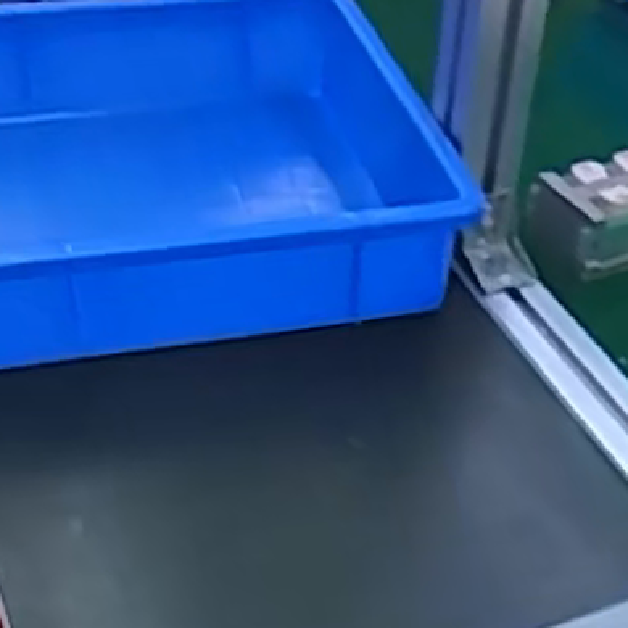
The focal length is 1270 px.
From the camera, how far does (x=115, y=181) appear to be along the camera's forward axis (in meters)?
0.879

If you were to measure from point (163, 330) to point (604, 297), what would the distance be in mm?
300

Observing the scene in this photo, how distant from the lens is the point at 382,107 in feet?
2.784

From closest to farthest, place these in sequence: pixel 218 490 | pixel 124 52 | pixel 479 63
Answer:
pixel 218 490 < pixel 479 63 < pixel 124 52

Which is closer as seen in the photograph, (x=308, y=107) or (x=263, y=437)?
(x=263, y=437)

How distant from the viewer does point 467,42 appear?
2.332ft

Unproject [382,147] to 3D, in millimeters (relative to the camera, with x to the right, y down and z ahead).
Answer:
(46, -112, 867)

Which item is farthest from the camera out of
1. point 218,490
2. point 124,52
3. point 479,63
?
point 124,52

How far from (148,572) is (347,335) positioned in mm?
190

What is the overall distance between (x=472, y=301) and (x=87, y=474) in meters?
0.241

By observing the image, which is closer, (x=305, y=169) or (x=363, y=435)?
(x=363, y=435)

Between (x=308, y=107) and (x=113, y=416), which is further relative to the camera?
(x=308, y=107)

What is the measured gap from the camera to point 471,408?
26.81 inches

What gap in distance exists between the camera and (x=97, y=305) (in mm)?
635

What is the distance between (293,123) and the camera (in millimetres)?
886

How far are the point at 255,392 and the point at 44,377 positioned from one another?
0.365 feet

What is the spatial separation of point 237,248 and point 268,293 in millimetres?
41

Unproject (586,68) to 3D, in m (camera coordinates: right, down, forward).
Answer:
(0.245, -0.220, 1.153)

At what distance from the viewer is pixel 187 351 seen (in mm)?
681

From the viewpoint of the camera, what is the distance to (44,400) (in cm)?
66.1

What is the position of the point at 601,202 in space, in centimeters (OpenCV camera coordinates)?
(17.1, -6.6, 76.1)

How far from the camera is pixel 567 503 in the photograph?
1.984 feet

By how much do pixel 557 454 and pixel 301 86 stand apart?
350 millimetres
